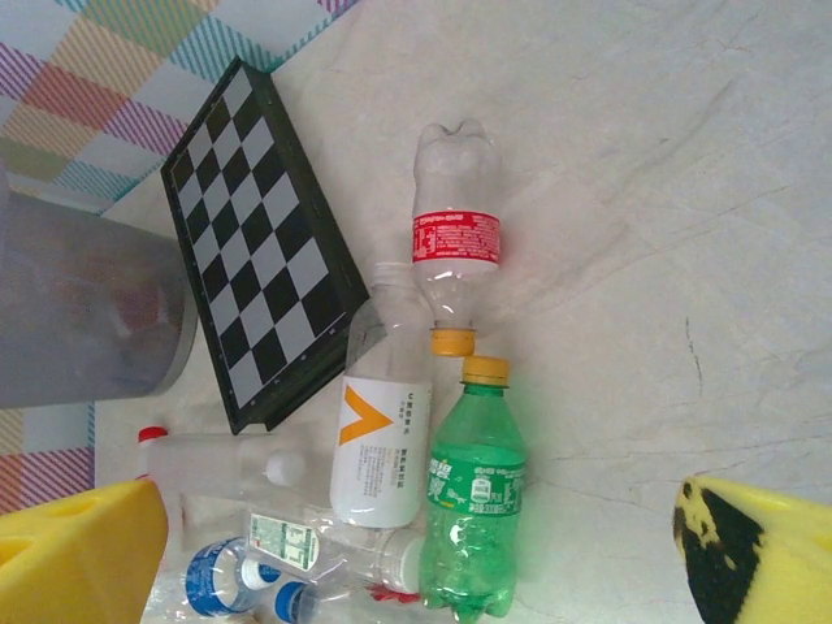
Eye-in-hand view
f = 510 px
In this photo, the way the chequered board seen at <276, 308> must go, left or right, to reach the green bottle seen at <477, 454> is right.
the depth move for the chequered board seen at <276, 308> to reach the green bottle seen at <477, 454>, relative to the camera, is closer
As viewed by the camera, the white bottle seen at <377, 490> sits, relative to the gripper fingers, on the left.
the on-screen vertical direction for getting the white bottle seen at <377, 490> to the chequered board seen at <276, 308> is up
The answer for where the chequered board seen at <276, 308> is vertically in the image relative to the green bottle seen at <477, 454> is up.
